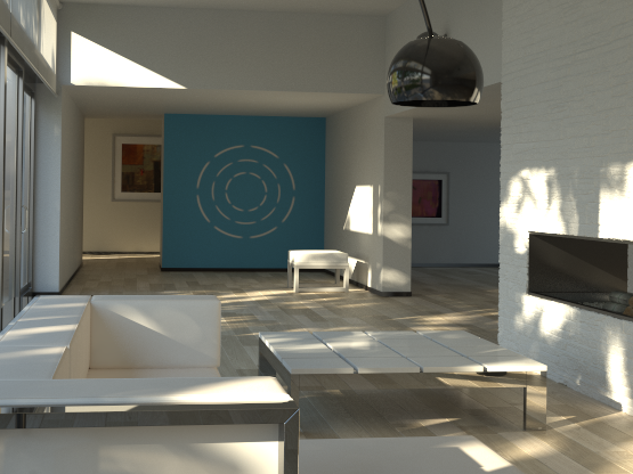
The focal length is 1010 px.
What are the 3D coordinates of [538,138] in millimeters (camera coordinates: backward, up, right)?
(-6358, 621, 1394)

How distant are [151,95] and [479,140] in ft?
19.4

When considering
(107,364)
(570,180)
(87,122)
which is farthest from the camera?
(87,122)

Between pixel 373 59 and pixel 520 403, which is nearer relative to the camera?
pixel 520 403

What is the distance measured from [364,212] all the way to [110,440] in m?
9.78

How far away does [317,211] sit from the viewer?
1435cm

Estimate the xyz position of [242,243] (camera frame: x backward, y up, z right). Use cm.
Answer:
(-1419, -8, -104)

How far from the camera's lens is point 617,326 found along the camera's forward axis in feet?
17.5

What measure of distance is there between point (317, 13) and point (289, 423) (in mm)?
9036

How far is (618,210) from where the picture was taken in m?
5.33

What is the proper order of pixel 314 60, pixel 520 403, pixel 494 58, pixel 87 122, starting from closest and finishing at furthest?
pixel 520 403 < pixel 494 58 < pixel 314 60 < pixel 87 122

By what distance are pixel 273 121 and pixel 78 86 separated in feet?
13.8

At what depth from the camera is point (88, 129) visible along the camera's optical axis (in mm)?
17470

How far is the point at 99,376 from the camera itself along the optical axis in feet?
13.0

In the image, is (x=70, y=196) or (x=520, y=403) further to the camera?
(x=70, y=196)

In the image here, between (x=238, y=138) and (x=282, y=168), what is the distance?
741mm

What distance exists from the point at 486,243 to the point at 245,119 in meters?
4.45

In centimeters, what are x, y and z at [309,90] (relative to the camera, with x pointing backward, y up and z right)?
(-1079, 157, -7)

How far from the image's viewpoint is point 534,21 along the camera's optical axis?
6.43 meters

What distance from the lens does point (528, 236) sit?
6.56 m

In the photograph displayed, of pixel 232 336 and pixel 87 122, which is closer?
pixel 232 336

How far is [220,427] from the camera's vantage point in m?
2.23

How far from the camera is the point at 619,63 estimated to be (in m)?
5.30
